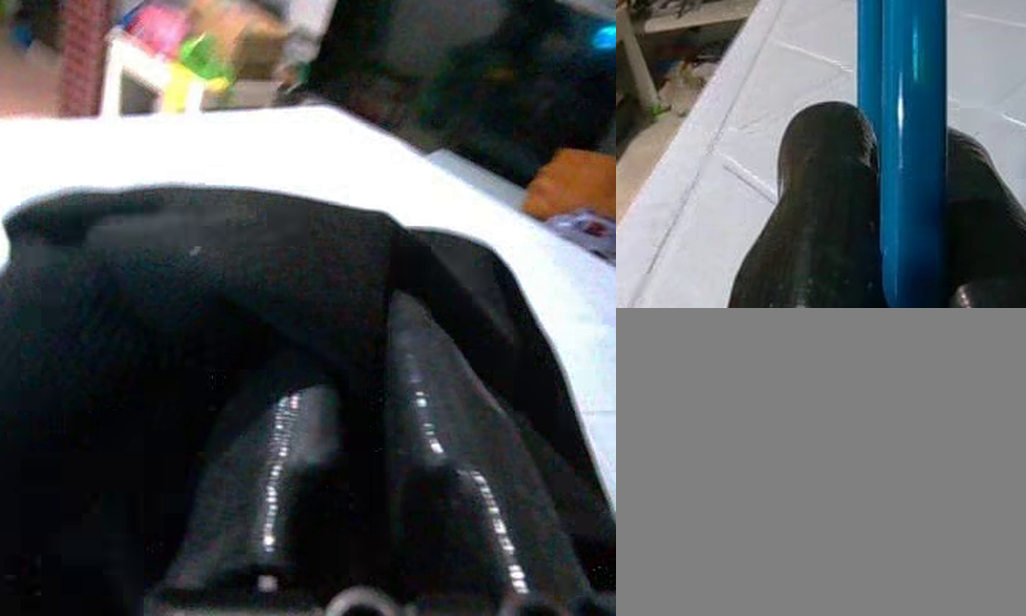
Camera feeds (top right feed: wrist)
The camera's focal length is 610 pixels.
Query: Tell me the distance between point (854,203) and point (702,157). Answer in centimeters. No need to be exact.
Result: 25 centimeters
Query: Distance of point (920,122) from the lens (centimeters)? No need to be exact.
Result: 6 centimeters
Query: does point (742,191) sit further than 20 centimeters away from the lens
True or false?
Result: true
Query: What is the Euclidean distance between point (742,191) and point (930,30) (centimeters)? No need to be exact.
Result: 22 centimeters
